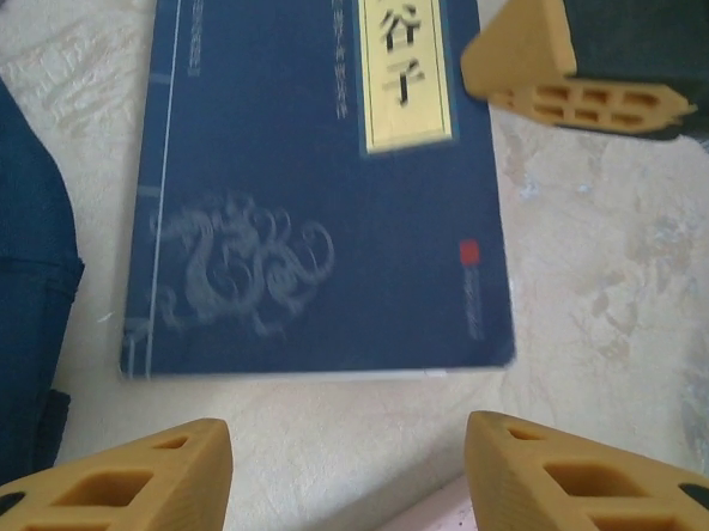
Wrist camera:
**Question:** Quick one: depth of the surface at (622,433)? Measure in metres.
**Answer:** 0.248

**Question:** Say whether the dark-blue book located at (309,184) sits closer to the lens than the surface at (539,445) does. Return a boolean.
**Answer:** False

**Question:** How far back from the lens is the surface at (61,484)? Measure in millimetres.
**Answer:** 65

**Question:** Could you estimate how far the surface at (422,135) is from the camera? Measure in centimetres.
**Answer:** 15.9

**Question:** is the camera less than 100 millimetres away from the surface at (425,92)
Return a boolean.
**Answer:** False

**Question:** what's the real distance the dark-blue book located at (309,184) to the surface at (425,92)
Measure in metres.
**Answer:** 0.051

